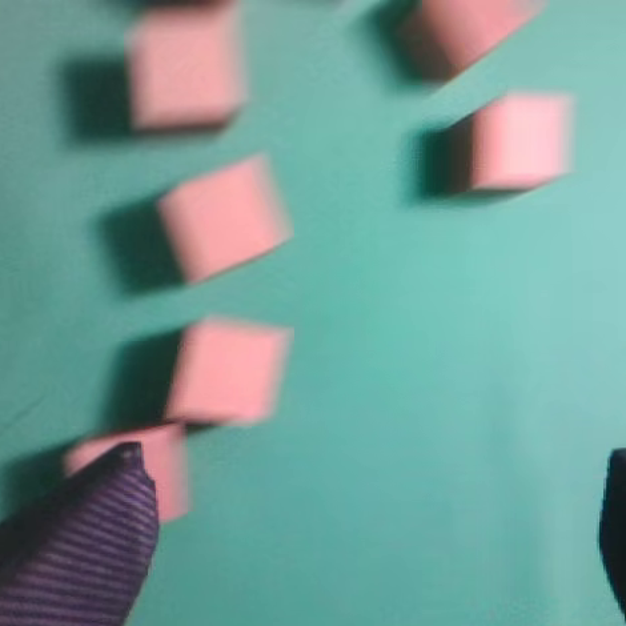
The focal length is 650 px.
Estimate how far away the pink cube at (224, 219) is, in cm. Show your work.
Real size: about 3.5 cm
Endpoints: (207, 175), (242, 261)
Size in pixels = sqrt((242 - 207)^2 + (261 - 175)^2) = 93 px
Distance = focal length * real size / size in pixels = 650 * 3.5 / 93 = 24.5 cm
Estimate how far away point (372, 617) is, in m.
0.290
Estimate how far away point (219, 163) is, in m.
0.279
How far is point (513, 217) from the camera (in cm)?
33.3
